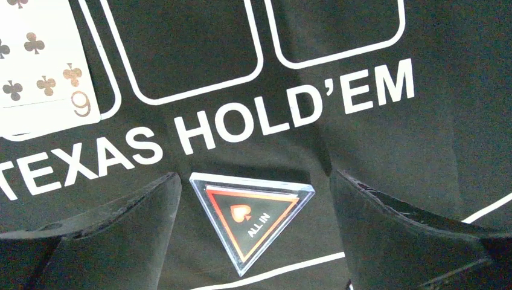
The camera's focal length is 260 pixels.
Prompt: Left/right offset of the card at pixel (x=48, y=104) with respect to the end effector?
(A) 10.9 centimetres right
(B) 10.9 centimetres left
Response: B

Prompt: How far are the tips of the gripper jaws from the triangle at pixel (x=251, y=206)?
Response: 1.8 centimetres.

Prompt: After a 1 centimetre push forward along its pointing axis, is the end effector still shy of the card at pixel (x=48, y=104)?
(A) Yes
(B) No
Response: A

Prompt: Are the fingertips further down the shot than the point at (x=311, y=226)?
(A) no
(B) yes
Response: A

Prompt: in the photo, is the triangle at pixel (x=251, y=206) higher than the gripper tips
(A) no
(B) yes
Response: A

